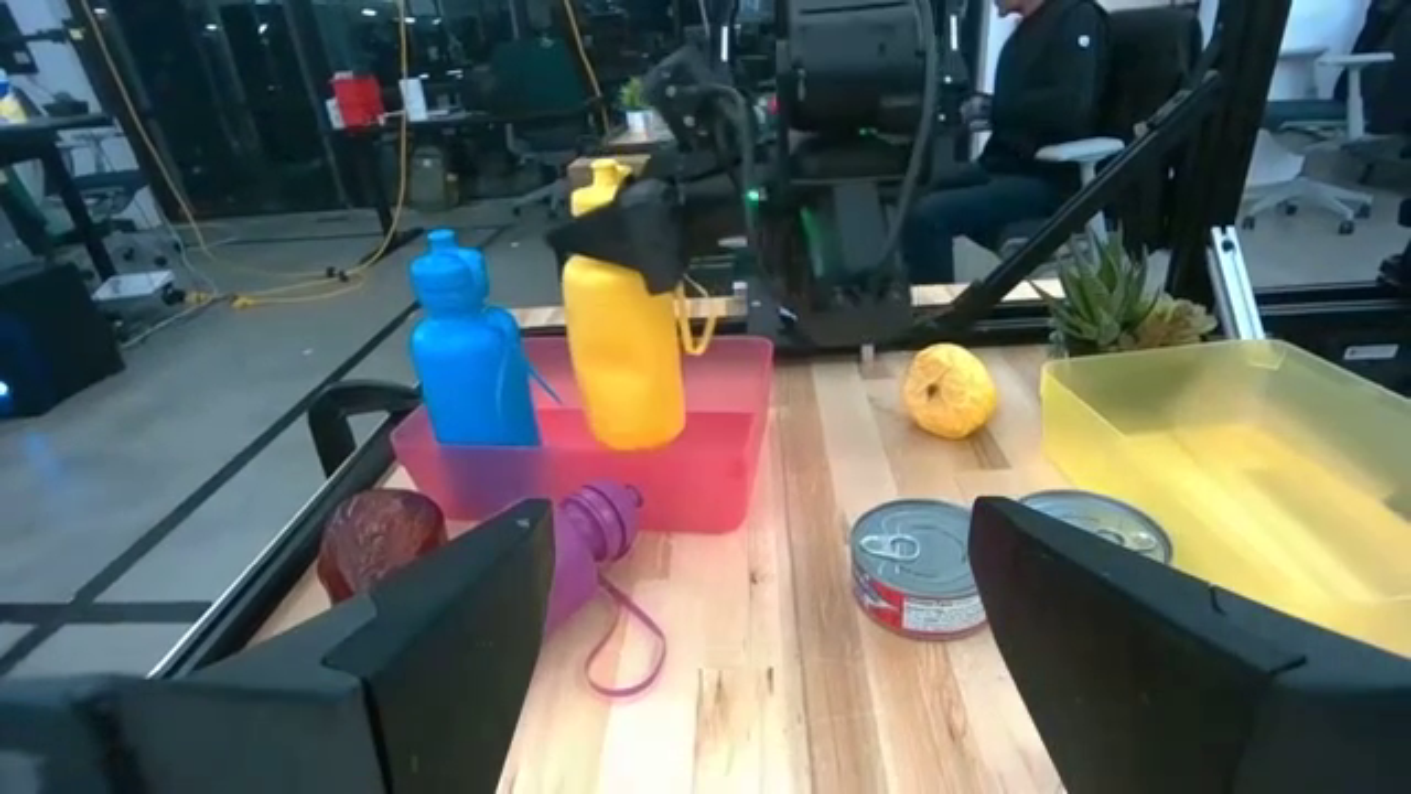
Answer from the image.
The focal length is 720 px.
Planning a pinch grasp: is the yellow fruit at pixel (949,387) narrower than the 5cm finger gap? Reply YES or NO. Answer: NO
Depth estimate for the purple bottle at pixel (596,517), please. Measure in cm. Leave out the unit. Answer: 41.4
Between the yellow fruit at pixel (949,387) and the purple bottle at pixel (596,517), what's the distance (cm)? Leave out the unit. Answer: 28.8
